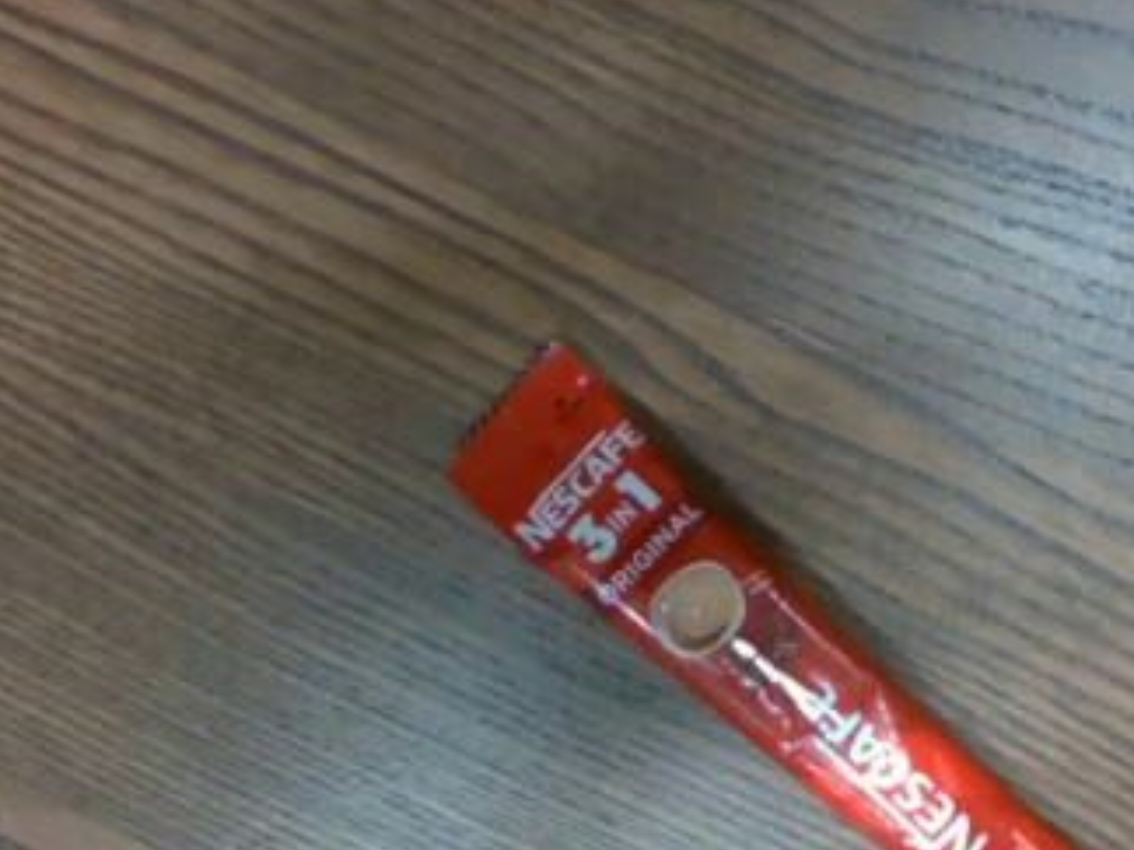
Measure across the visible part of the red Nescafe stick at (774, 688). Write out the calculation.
Physical size ≈ 2.7 cm
Endpoints: (737, 726), (835, 626)
Size in pixels = √((835 − 737)² + (726 − 626)²) = 140 px
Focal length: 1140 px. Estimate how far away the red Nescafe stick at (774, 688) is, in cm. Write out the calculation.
Depth = focal length × physical size ÷ size in pixels = 1140 × 2.7 ÷ 140 = 22.0 cm
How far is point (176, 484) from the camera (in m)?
0.225
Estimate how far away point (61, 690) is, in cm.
24.1
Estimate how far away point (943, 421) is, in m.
0.208
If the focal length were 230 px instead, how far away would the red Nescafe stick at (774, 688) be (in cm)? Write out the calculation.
Depth = focal length × physical size ÷ size in pixels = 230 × 2.7 ÷ 140 = 4.4 cm
